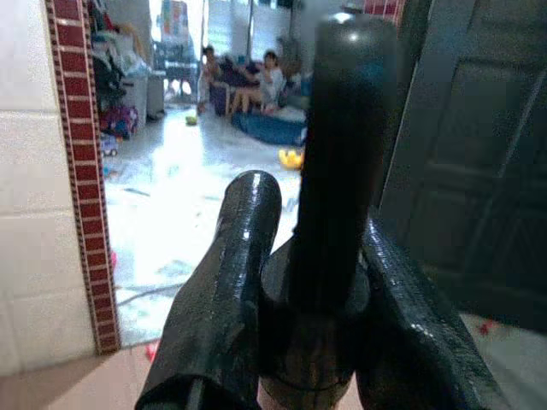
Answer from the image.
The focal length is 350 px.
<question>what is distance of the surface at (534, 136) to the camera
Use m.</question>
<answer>1.088m</answer>
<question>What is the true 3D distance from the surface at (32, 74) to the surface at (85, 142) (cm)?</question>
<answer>15.9cm</answer>
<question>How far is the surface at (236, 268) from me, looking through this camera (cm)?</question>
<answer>6.5cm</answer>
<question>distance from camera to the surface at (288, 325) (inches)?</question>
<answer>2.5in</answer>
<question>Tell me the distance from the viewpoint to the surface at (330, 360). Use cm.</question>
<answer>6.6cm</answer>
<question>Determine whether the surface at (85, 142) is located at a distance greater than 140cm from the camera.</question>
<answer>no</answer>
